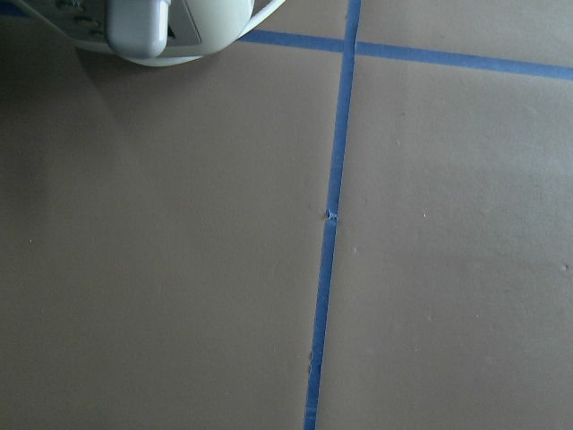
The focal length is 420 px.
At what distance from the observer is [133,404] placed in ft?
1.13

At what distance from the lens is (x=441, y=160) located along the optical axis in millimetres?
340

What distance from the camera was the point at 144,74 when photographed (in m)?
0.32

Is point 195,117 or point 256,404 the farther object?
point 256,404

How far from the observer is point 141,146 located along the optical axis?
0.33 m

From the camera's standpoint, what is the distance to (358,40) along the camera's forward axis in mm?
327

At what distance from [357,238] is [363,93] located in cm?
11.7

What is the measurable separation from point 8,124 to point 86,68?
0.244ft

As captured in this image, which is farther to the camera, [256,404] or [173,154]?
[256,404]

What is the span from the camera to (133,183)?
12.95 inches

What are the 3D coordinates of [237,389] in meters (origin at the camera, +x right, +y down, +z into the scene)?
(-0.041, 0.144, 0.349)

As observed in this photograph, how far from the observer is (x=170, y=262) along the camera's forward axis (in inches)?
13.25

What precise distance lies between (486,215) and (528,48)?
138mm

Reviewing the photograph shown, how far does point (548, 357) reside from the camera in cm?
36.1

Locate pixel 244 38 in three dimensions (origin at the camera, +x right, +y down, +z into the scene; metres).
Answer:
(-0.033, -0.139, 0.323)

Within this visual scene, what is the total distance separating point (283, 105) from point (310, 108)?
0.070 feet

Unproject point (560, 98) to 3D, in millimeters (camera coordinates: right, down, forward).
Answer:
(224, -98, 339)

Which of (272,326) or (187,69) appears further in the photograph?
(272,326)

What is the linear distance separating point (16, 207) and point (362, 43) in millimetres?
300

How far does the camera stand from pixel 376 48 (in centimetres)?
32.8

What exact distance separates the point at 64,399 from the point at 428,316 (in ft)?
1.02
